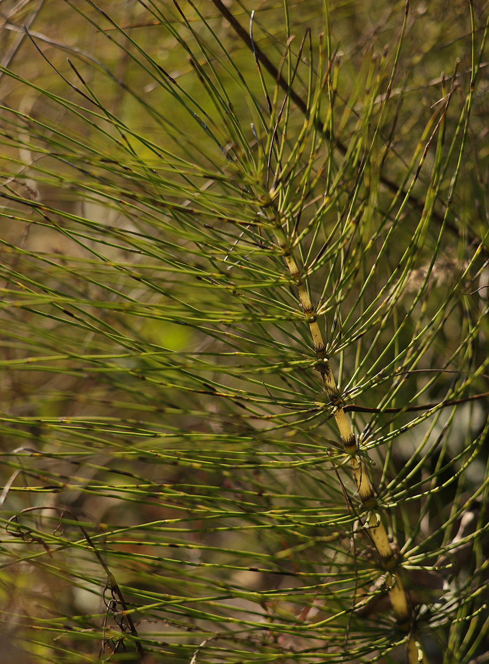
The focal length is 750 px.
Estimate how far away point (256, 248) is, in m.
0.337
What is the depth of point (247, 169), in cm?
33.2
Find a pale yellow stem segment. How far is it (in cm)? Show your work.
Pixel: (351, 445)
Opposite edges: (278, 226), (421, 661)
Apparent size = √((421 - 278)² + (661 - 226)²) = 458 px
Real size ≈ 22.0 cm
Depth = focal length × real size / apparent size = 750 × 22.0 / 458 = 36.0 cm
